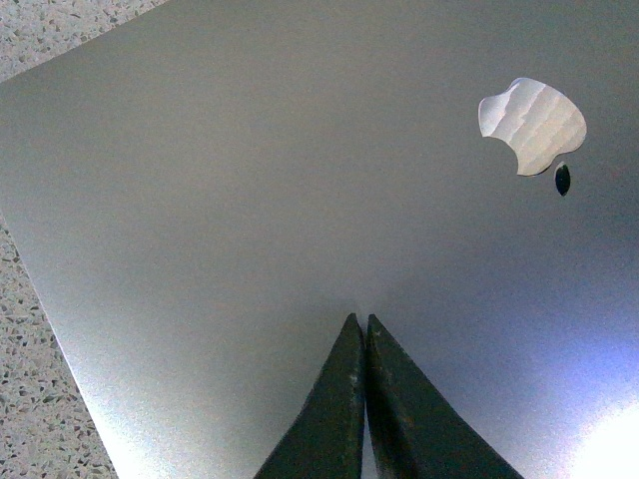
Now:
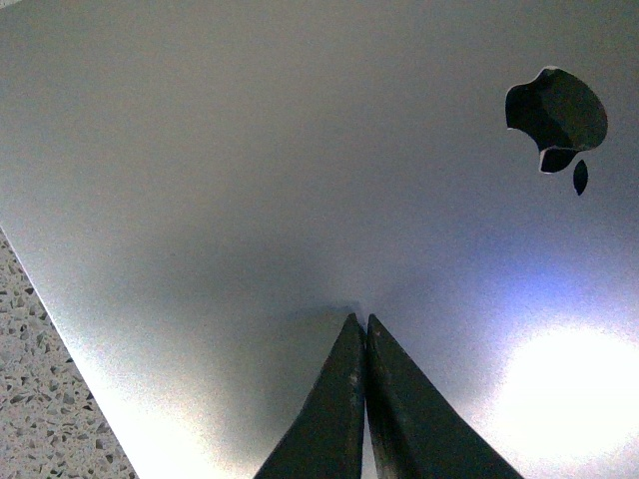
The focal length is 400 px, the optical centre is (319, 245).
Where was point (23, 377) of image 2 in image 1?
[54, 380]
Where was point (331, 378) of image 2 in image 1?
on the gripper
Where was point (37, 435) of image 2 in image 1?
[66, 430]
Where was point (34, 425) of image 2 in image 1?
[63, 421]
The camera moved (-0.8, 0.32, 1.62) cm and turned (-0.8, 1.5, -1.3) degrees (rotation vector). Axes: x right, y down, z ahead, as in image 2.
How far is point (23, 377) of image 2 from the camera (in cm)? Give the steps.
Match in image 1: (54, 380)
Lens distortion: small
With the camera's turn undone = (54, 380) rotated by (0.8, -1.5, 1.3) degrees = (37, 370)
Disparity in x = 37 - 23 = 14 px
Pixels from centre = 37 - 319 = -282 px
Depth = (focal length * move right - pixels from centre * move ahead) / disparity = (400 * (-0.8) - (-282) * 1.62) / 14 = (-320 - (-456.84)) / 14 = 136.84 / 14 = 9.8 cm
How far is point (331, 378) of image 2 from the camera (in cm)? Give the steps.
Match in image 1: it moves with the camera, so can't triangulate
Estimated depth: about 7.4 cm
